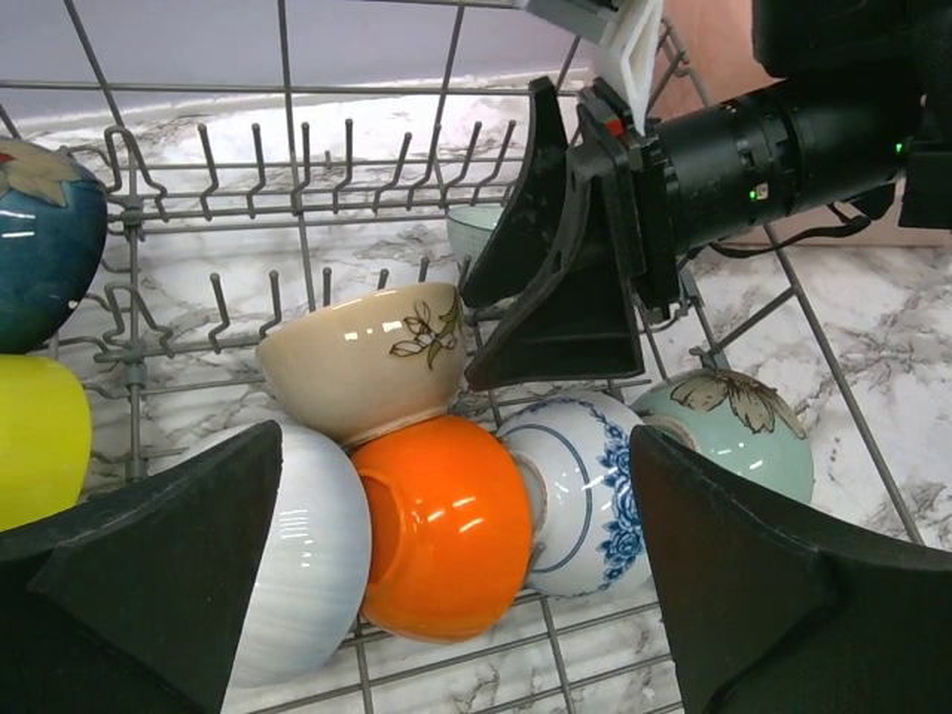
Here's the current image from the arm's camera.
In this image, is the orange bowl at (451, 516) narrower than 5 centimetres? No
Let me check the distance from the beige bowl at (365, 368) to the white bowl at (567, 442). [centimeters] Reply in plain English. Measured point to point, the beige bowl at (365, 368) and the white bowl at (567, 442) are 10.7 centimetres apart.
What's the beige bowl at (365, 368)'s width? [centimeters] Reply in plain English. The real width of the beige bowl at (365, 368) is roughly 6.8 centimetres.
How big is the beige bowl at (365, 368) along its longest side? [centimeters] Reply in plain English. From one end to the other, the beige bowl at (365, 368) is roughly 10.1 centimetres.
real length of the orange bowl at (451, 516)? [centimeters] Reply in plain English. The length of the orange bowl at (451, 516) is about 10.8 centimetres.
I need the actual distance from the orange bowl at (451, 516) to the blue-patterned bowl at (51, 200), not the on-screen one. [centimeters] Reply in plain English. Measured in 3D, the distance from the orange bowl at (451, 516) to the blue-patterned bowl at (51, 200) is 25.4 centimetres.
